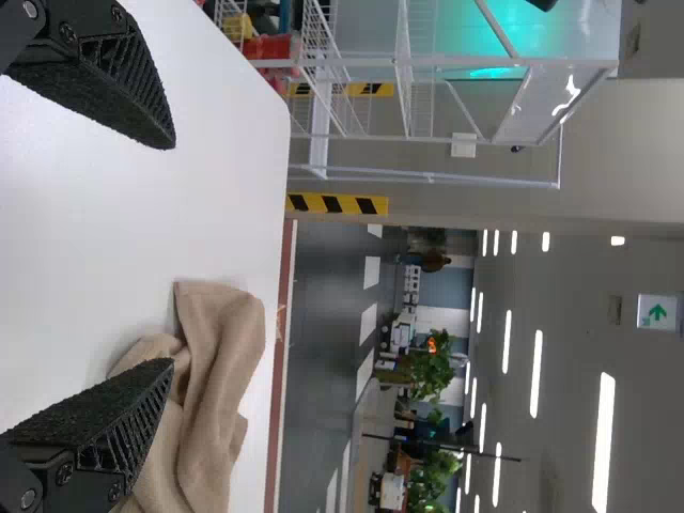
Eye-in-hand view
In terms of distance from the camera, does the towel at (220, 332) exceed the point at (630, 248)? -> nope
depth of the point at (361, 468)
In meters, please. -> roughly 7.18 meters
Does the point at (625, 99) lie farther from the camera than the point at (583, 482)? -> nope
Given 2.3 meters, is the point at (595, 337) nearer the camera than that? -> nope
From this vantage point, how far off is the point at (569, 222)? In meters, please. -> roughly 2.14 meters
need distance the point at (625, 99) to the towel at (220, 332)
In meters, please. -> roughly 2.28 meters
